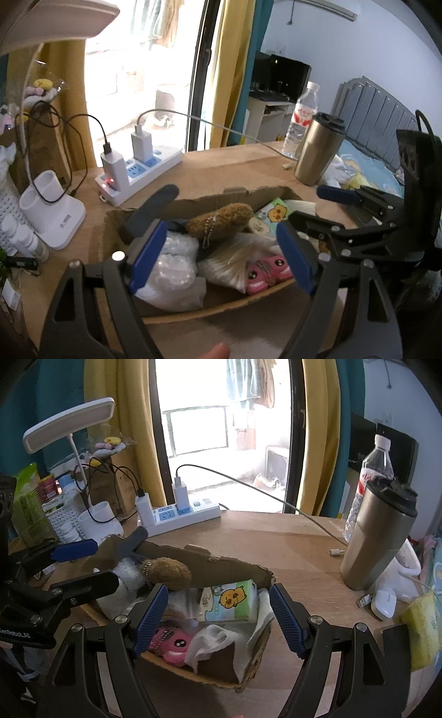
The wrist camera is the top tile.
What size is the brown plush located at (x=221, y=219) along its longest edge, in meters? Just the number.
0.073
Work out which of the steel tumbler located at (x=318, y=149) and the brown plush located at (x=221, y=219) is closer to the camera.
brown plush
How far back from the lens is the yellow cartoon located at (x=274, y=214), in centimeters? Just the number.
22.5
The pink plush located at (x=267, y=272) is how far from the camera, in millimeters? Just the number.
163
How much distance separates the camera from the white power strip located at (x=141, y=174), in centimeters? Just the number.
28.1
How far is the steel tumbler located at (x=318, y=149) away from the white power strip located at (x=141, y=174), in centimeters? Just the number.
35.3
